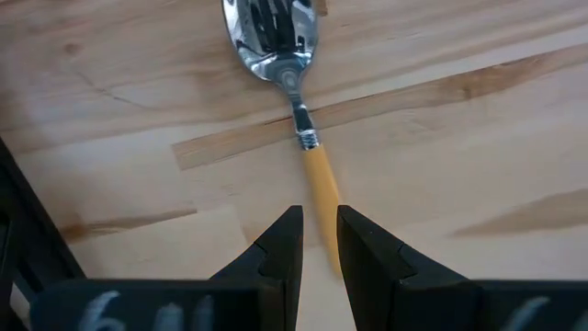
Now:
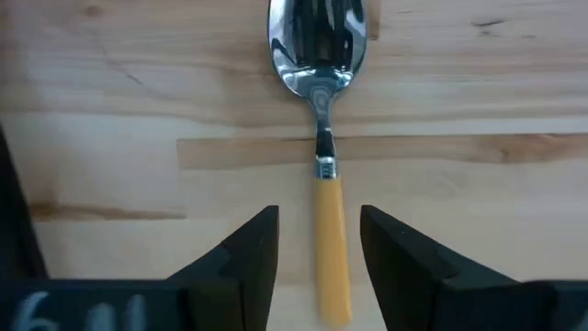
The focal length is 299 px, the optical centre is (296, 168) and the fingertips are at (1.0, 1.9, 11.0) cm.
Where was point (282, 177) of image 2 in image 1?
[273, 156]
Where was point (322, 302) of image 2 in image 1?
[334, 258]
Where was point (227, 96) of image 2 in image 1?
[206, 96]
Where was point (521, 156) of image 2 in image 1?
[481, 90]
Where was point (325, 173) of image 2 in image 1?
[309, 144]
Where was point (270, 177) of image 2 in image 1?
[263, 159]
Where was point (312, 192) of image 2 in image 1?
[302, 162]
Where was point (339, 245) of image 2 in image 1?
[337, 204]
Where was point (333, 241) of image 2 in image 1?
[331, 202]
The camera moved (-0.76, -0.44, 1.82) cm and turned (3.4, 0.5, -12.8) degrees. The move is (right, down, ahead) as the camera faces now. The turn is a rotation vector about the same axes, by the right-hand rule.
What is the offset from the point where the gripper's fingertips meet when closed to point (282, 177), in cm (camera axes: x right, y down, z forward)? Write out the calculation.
In image 1: (273, 156)
Lens distortion: small, but there's too little parallax to triangulate reliably
Depth ≈ 16.3 cm
Right of the camera = (x − centre x) × depth ÷ focal length = (282 − 296) × 16.3 ÷ 299 = -0.8 cm
Down from the camera = (y − centre y) × depth ÷ focal length = (177 − 168) × 16.3 ÷ 299 = 0.5 cm
From the fingertips = (right, down, depth) − fingertips = (-0.8, 0.5, 16.3) − (1.0, 1.9, 11.0) = (-1.8, -1.4, 5.3) cm
Would the fingertips close on that exact spot? no
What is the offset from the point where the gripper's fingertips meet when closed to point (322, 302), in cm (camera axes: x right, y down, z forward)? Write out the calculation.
In image 1: (334, 258)
Lens distortion: small
Corrected for the turn = (334, 258) rotated by (-3.4, -0.5, 12.8) degrees = (309, 284)
Shift in y = 284 − 302 = -18 px
Pixels from centre = 284 − 168 = 116 px
Depth = (focal length × move down − pixels from centre × move ahead) ÷ shift = (299 × (-0.44) − 116 × 1.82) ÷ (-18) = (-131.56 − 211.12) ÷ (-18) = -342.68 ÷ (-18) = 19.0 cm
Right of the camera = (x − centre x) × depth ÷ focal length = (322 − 296) × 19.0 ÷ 299 = 1.7 cm
Down from the camera = (y − centre y) × depth ÷ focal length = (302 − 168) × 19.0 ÷ 299 = 8.5 cm
From the fingertips = (right, down, depth) − fingertips = (1.7, 8.5, 19.0) − (1.0, 1.9, 11.0) = (0.7, 6.6, 8.0) cm
Would the fingertips close on that exact spot? no
